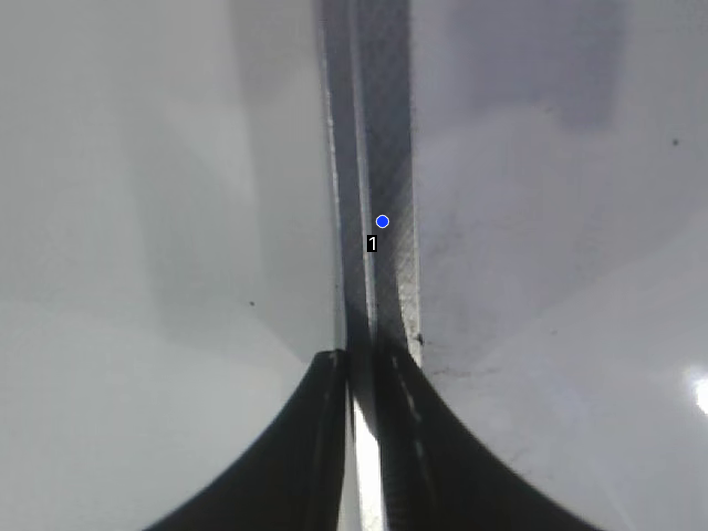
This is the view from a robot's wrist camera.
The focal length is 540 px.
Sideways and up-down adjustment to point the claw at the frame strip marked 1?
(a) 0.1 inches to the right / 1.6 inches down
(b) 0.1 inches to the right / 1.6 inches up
b

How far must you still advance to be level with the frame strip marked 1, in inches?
0.3 inches

